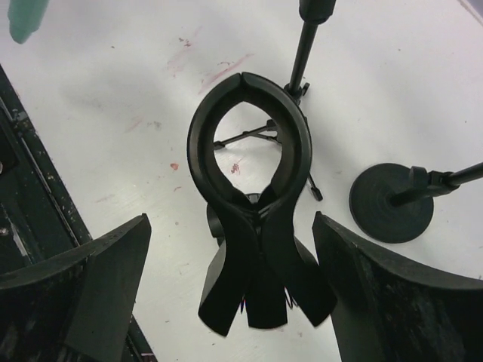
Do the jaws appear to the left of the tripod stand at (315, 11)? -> Yep
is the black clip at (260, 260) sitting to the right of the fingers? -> Yep
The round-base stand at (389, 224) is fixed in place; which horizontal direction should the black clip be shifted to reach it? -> Right
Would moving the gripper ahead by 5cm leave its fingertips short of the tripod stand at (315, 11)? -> Yep
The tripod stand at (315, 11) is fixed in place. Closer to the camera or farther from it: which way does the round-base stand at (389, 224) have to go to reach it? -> Closer
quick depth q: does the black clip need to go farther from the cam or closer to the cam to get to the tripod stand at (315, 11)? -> Farther
